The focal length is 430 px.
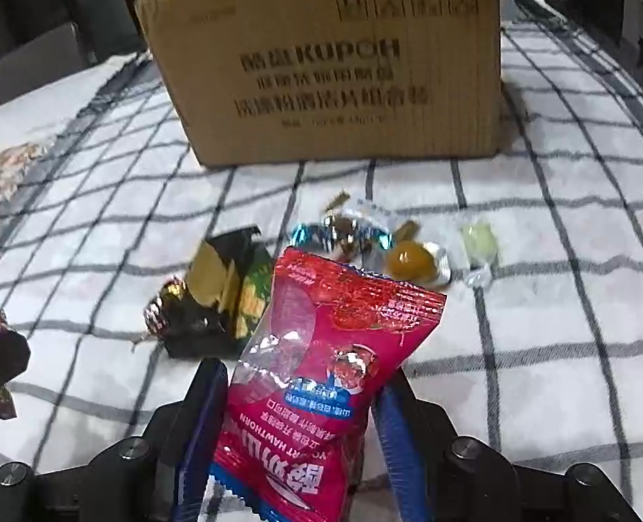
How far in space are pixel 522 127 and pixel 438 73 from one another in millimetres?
110

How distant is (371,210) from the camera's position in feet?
0.829

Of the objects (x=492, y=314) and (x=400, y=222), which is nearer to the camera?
(x=492, y=314)

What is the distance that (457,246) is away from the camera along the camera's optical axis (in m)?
0.236

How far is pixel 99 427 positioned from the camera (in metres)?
0.197

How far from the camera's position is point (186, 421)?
85 millimetres

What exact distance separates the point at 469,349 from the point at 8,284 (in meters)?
0.357

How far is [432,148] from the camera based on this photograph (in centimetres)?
28.3

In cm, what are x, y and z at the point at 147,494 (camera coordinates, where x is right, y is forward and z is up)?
(-3.2, 6.6, -4.4)

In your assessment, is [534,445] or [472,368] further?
[472,368]

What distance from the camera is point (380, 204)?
0.271 m

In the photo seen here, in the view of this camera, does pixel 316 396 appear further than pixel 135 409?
No

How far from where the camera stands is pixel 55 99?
0.648 metres

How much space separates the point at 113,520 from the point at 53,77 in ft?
3.377

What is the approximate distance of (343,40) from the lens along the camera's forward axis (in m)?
0.230

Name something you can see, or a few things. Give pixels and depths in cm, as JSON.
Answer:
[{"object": "red snack packet", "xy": [327, 371], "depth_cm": 10.6}, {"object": "brown cardboard box", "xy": [334, 68], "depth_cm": 24.6}, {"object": "pale candy", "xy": [479, 240], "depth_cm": 22.5}]

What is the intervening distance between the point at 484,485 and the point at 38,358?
27.9 cm

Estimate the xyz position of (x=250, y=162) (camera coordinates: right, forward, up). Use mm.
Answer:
(-55, 323, 77)
